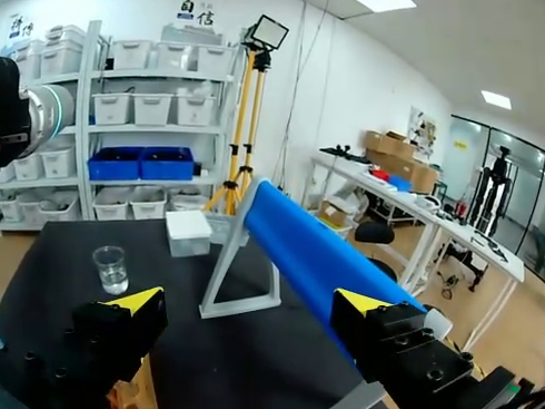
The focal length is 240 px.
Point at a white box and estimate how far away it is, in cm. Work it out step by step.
Pixel: (189, 230)
Endpoints: (167, 235), (211, 229)
Apparent size = sqrt((211 - 167)^2 + (235 - 229)^2) = 44 px
True size: about 11.2 cm
Depth = focal length * true size / apparent size = 240 * 11.2 / 44 = 61.1 cm
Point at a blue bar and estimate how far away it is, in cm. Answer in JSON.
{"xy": [295, 243], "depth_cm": 23.5}
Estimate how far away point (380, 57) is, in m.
2.520
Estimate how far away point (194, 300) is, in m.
0.442
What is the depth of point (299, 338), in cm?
38.3
